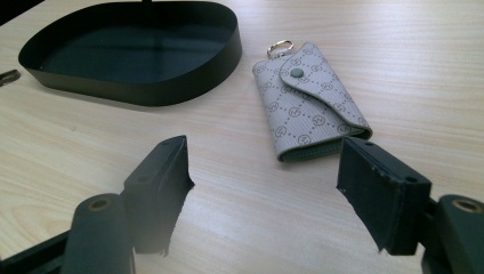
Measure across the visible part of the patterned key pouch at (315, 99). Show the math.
Real size ≈ 5.9 cm
Edges: (269, 118), (344, 88)
Size in pixels = √((344 - 269)² + (118 - 88)²) = 81 px
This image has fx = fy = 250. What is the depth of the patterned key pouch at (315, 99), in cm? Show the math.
Depth = focal length × real size / size in pixels = 250 × 5.9 / 81 = 18.2 cm
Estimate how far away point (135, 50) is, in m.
0.32
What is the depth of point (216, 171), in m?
0.18
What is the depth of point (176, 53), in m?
0.29
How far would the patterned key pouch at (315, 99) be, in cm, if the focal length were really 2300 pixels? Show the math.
Depth = focal length × real size / size in pixels = 2300 × 5.9 / 81 = 167.5 cm
